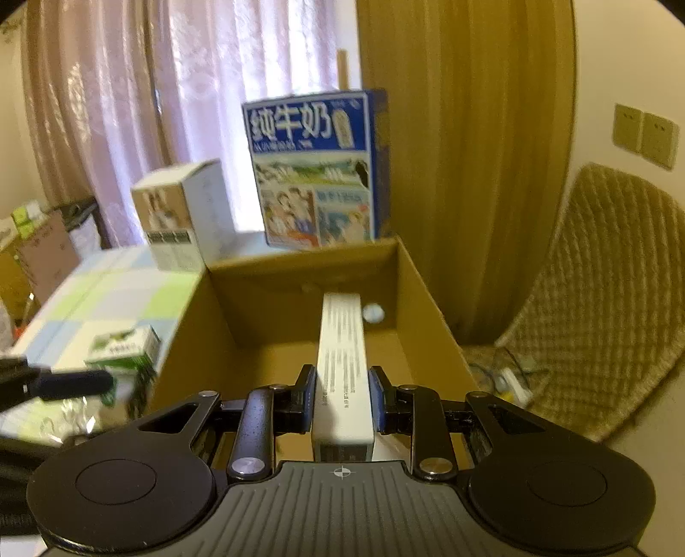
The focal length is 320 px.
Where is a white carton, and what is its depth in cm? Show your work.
Position in the image: (343, 356)
Endpoints: (317, 378), (368, 378)
Size in pixels = 368 − 317 = 51 px
Physical size ≈ 2.0 cm
Depth = focal length × physical size ÷ size in pixels = 320 × 2.0 ÷ 51 = 12.5 cm
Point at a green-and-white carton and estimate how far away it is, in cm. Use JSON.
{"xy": [124, 351], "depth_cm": 35.6}
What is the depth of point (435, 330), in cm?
23.9
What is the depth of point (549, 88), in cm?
46.8
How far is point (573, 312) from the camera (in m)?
0.542
